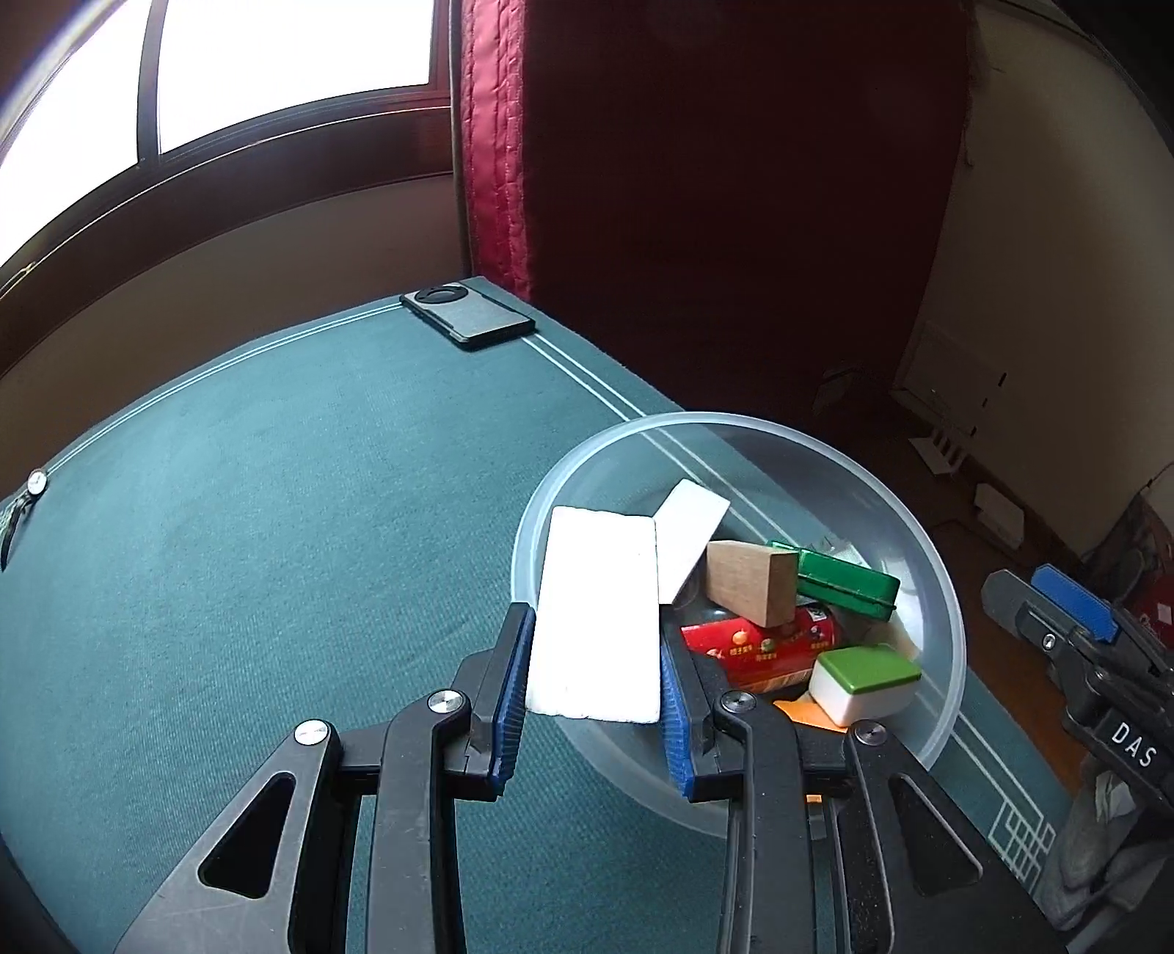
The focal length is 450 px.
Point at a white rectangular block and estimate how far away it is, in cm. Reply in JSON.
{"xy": [599, 617], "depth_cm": 10.4}
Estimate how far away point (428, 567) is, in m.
0.21
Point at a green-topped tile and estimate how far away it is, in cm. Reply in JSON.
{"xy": [866, 679], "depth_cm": 13.4}
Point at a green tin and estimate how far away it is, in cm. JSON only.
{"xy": [852, 584], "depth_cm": 15.7}
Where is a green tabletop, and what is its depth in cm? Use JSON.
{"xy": [294, 551], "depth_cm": 20.4}
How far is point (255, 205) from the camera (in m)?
0.37
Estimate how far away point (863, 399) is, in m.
1.32
